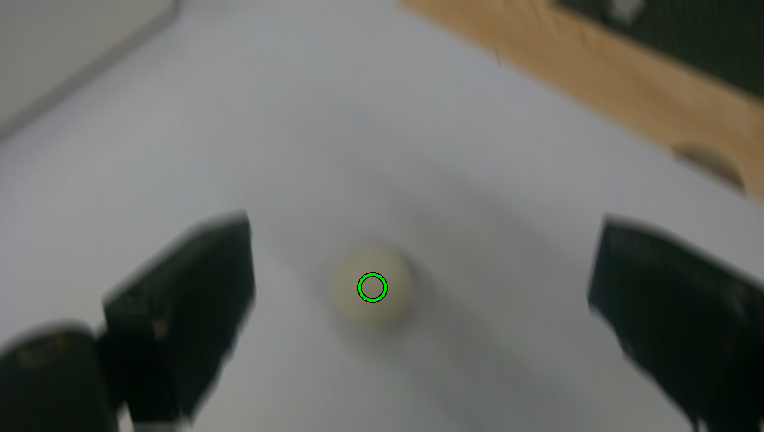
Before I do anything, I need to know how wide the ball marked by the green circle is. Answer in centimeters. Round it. around 4 cm
